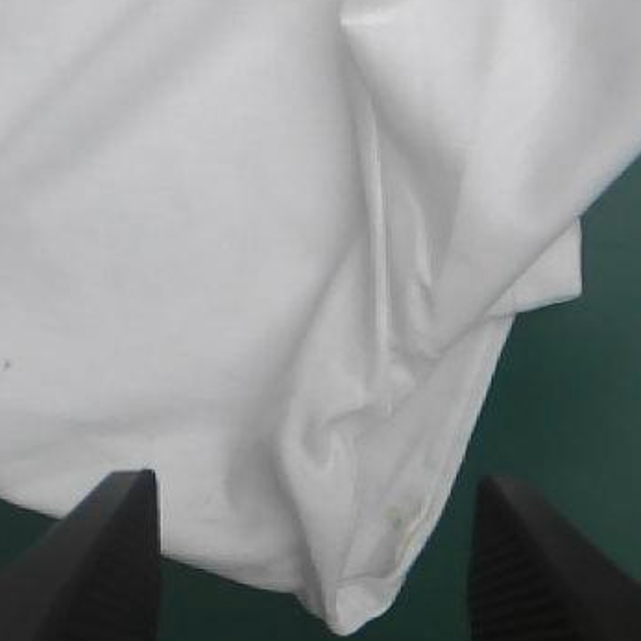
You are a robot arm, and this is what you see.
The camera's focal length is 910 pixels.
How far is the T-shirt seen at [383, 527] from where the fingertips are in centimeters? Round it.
About 11 cm

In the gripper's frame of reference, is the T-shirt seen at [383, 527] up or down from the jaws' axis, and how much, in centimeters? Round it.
Down: 6 cm

